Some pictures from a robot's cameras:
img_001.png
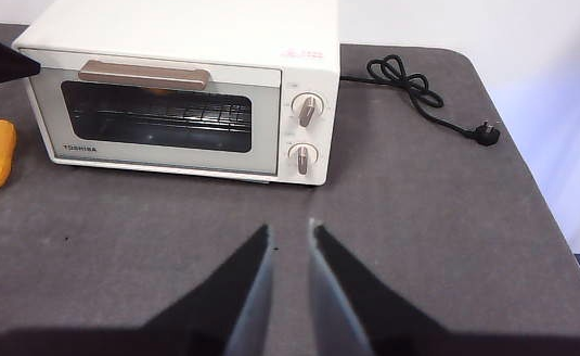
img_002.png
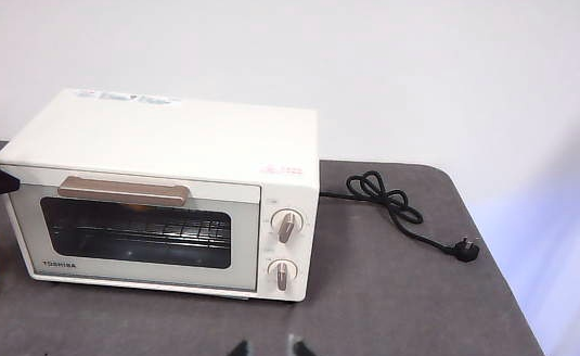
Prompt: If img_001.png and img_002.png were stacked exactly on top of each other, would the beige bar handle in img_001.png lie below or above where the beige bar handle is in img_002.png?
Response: Above.

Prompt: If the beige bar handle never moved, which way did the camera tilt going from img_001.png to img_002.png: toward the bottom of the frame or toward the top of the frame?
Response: Toward the top of the frame.

